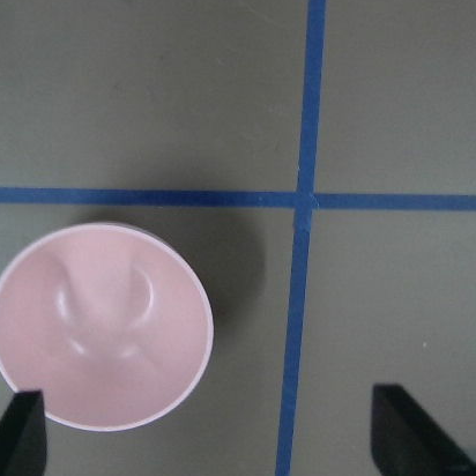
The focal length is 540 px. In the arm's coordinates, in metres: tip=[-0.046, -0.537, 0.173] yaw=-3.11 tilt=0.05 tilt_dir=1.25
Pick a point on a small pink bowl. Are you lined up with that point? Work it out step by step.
Small pink bowl: pixel (99, 312)
Where the gripper would land: (194, 280)
Gap right in the picture ≈ -0.058 m
Gap up in the picture ≈ -0.033 m
Picture right, in the arm's axes = (cos(yaw), sin(yaw)) = (cos(-3.11), sin(-3.11)) = (-1.000, -0.032)
Picture up, in the arm's axes = (-sin(yaw), cos(yaw)) = (0.032, -1.000)
Move = gap right × picture right + gap up × picture up = -0.058 × (-1.000, -0.032) + (-0.033) × (0.032, -1.000) = (0.057, 0.035) m
Target = tip + move = (-0.046, -0.537) + (0.057, 0.035) = (0.011, -0.502) m
Length of the move = √(0.057² + 0.035²) = 0.067 m
Lined up (within 0.02 m)? 0.067 ≥ 0.02, so no
